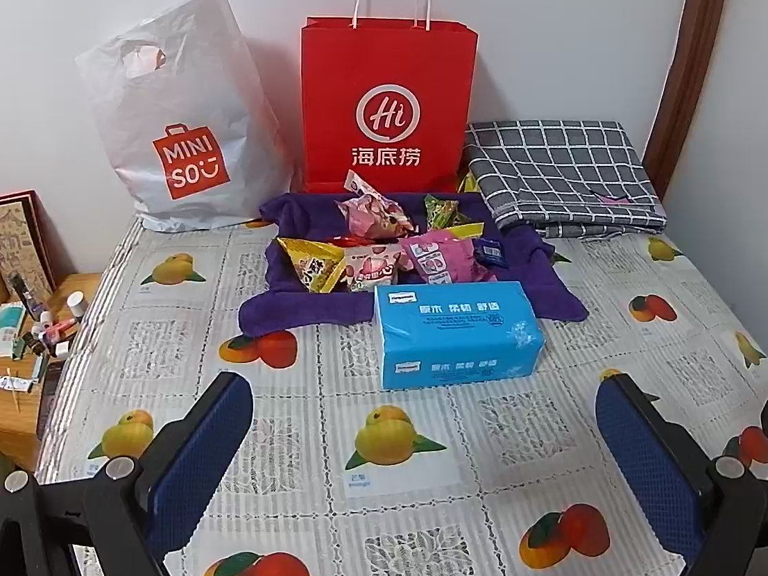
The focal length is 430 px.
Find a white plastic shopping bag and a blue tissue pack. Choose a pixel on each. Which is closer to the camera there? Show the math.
White plastic shopping bag: pixel (186, 123), depth ≈ 45.1 cm
Blue tissue pack: pixel (456, 333), depth ≈ 38.5 cm
Comparison: 38.5 < 45.1
Closer to the camera: blue tissue pack
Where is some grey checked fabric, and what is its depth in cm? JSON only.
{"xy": [564, 177], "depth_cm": 67.4}
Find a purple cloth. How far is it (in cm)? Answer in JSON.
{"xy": [313, 217], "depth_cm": 58.9}
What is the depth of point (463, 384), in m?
0.41
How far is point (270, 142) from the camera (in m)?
0.54
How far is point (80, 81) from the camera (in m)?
0.48
